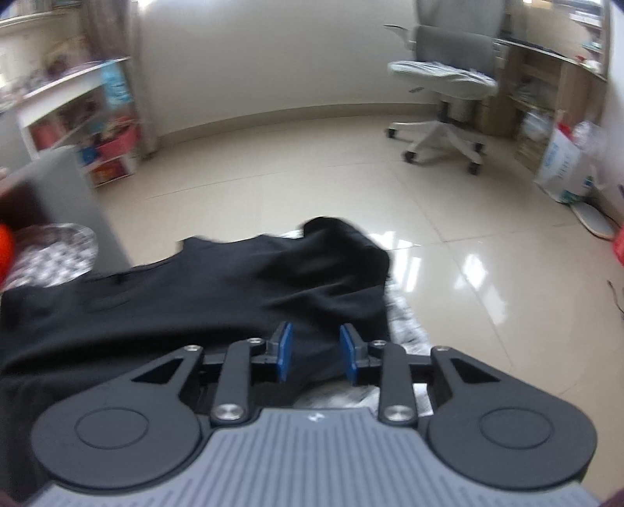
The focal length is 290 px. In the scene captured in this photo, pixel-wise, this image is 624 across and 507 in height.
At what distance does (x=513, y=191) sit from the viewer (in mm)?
1166

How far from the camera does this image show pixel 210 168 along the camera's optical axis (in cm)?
149.1

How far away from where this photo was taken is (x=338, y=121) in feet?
6.04

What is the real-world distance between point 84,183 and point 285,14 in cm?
167.1

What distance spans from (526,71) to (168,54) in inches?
97.99

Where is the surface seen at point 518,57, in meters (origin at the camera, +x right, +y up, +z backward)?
(1.431, 1.405, -1.259)

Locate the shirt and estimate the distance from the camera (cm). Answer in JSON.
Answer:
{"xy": [195, 300], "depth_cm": 26.9}

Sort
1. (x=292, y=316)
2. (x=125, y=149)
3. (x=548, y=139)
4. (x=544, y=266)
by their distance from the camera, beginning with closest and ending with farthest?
(x=292, y=316), (x=544, y=266), (x=548, y=139), (x=125, y=149)

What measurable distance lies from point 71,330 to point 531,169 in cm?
201.6

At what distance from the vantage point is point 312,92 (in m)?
1.80

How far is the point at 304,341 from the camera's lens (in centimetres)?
23.5

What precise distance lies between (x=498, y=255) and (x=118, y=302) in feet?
3.50

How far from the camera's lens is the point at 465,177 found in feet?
4.13

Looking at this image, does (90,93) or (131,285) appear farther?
(90,93)

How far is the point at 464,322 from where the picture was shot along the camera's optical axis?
713 millimetres

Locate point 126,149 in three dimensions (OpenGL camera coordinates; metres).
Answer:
(-1.221, 0.714, -1.514)

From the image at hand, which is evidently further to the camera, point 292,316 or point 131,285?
point 131,285

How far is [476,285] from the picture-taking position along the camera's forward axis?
79.9cm
